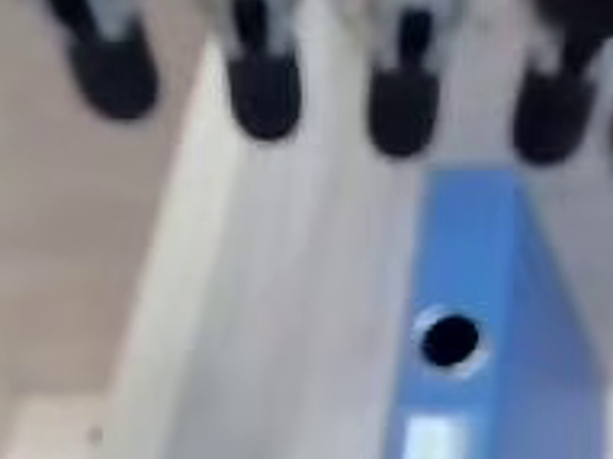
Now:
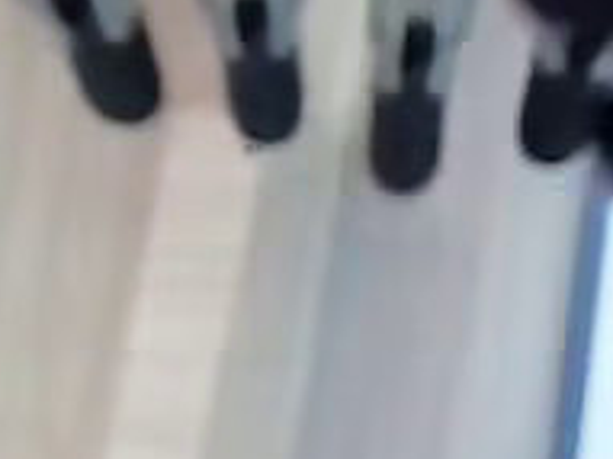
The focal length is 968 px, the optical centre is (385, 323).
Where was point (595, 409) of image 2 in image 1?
out of view
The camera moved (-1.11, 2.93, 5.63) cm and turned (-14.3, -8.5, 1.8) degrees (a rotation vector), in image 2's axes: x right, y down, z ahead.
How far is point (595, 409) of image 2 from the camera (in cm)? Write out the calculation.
Match in image 1: out of view, so can't triangulate
Depth by eye ≈ 24.8 cm
